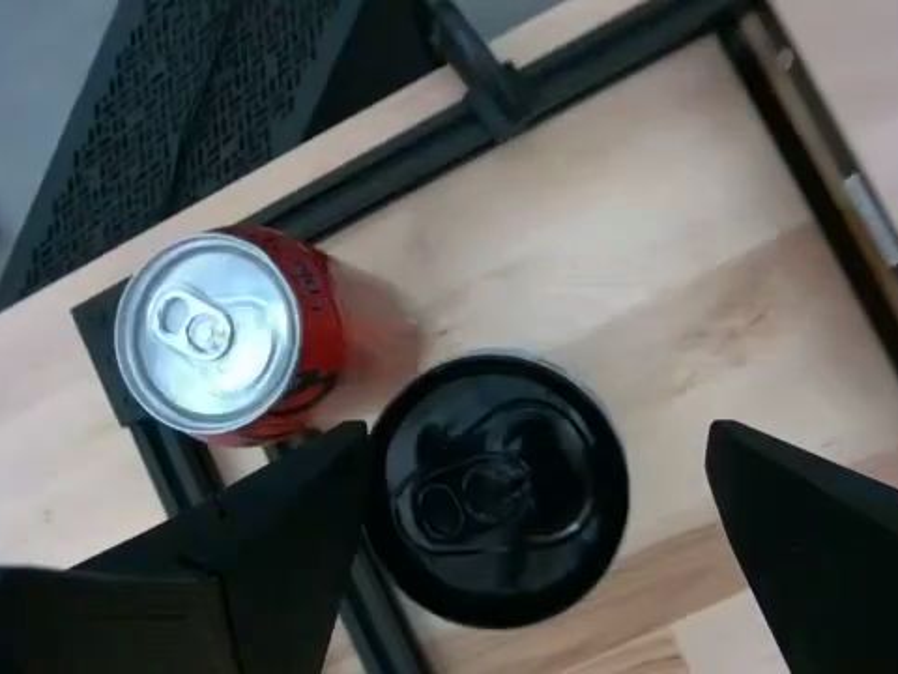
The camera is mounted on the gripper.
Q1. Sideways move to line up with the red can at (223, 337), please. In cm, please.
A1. 9 centimeters left

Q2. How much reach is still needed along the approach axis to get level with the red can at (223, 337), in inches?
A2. about 3 inches

